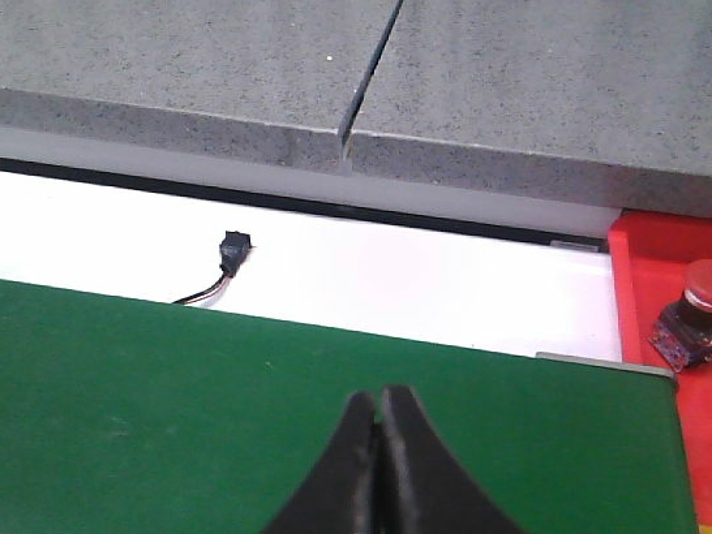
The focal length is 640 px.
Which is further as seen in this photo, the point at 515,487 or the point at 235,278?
the point at 235,278

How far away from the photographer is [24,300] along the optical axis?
1.315 feet

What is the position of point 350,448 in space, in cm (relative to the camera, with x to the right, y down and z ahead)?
(-0.1, 2.6, 9.2)

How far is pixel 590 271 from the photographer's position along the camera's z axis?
0.510 metres

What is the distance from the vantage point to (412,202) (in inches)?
21.28

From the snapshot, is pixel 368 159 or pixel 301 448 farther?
pixel 368 159

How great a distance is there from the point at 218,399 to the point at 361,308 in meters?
0.162

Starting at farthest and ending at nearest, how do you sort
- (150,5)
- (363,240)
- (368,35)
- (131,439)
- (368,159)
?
(150,5) > (368,35) > (363,240) > (368,159) > (131,439)

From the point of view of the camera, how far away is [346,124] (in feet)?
1.623

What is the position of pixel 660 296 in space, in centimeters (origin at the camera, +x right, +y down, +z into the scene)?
(23.3, 2.2, 48.8)

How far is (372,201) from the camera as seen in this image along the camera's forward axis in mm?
549

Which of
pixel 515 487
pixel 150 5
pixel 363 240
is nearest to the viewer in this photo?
pixel 515 487

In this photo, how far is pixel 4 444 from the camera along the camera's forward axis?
0.334 metres

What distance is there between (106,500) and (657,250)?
0.427 metres

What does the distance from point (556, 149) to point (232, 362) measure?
27.6 centimetres

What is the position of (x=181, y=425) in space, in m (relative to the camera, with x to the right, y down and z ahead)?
(-0.091, 0.083, 0.340)

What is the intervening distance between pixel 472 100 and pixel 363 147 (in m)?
0.101

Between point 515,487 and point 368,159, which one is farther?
point 368,159

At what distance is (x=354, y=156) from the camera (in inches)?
19.67

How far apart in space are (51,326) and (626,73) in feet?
1.581

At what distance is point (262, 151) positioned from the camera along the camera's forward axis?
1.683 feet

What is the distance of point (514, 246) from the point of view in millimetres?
531

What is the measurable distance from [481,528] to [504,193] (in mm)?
443
